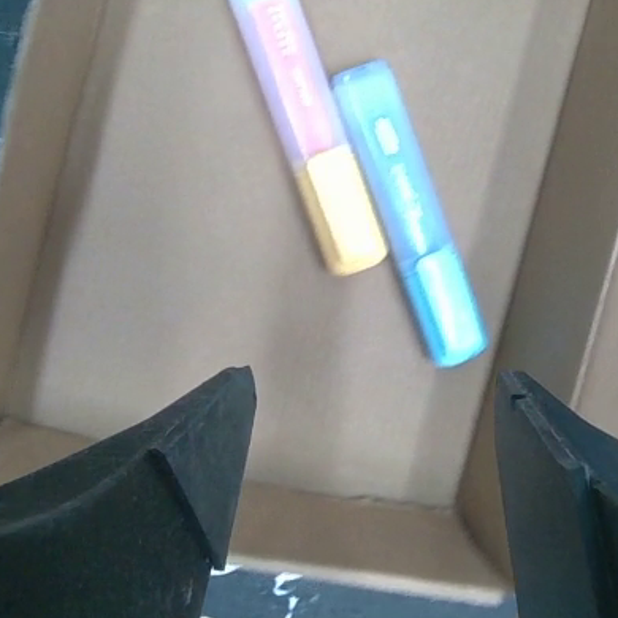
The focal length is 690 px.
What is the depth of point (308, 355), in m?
0.268
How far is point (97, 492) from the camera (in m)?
0.078
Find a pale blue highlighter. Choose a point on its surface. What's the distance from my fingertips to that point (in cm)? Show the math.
Where the fingertips would meet: pixel (368, 385), depth ≈ 14.9 cm
Pale blue highlighter: pixel (382, 138), depth ≈ 25.4 cm
Forward = object depth - fingertip depth = 25.4 - 14.9 = 10.5 cm
Right of the fingertips ≈ -0.1 cm
Down from the fingertips ≈ -7.8 cm
Distance = sqrt(forward^2 + right^2 + down^2) = sqrt(10.5^2 + (-0.1)^2 + (-7.8)^2) = 13.1 cm
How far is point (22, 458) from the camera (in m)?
0.226
